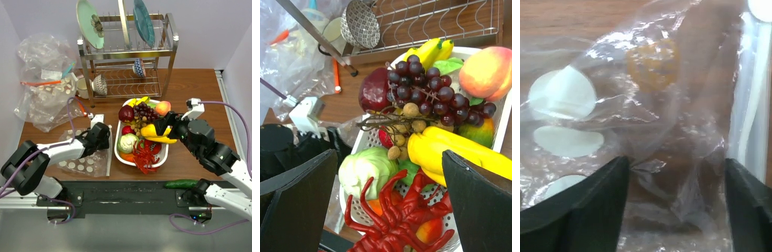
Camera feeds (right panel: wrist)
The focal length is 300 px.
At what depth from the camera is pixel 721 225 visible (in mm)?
155

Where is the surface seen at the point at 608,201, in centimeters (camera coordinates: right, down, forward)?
(-1.4, 2.9, 11.7)

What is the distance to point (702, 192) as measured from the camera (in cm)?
15.3

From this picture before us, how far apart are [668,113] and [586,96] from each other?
0.040m

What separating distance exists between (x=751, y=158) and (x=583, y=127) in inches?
3.39

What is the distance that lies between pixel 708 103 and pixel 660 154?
36 mm

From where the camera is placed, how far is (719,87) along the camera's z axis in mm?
144

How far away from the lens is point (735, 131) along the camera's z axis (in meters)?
0.146

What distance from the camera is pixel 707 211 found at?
6.07 inches

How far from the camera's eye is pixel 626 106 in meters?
0.147

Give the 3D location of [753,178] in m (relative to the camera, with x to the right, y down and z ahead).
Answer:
(0.042, 0.021, 0.111)

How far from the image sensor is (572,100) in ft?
0.483

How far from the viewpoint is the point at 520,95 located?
0.153 metres

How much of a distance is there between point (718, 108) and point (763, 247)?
3.28 inches

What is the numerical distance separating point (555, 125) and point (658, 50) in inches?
2.44

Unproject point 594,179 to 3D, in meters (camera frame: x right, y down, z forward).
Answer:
(-0.019, 0.020, 0.117)

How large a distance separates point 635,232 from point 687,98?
7.5 cm

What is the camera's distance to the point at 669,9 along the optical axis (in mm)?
142
